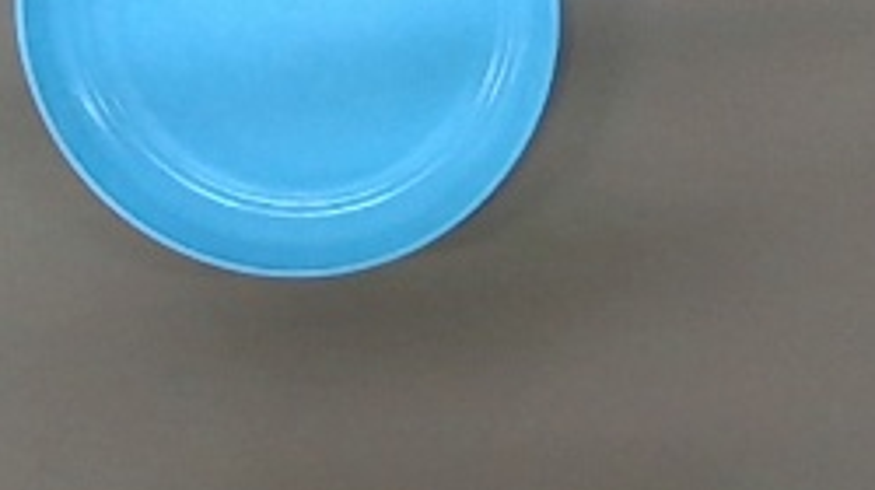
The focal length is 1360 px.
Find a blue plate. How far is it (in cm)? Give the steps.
Location: (292, 1)
Opposite edges: (19, 8), (558, 8)
Span in the image = 558 − 19 = 539 px
Real span ≈ 19.6 cm
Distance from the camera = focal length × real span ÷ span in the image = 1360 × 19.6 ÷ 539 = 49.5 cm
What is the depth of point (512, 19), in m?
0.506
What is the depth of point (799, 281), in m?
0.548
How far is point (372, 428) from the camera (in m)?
0.563
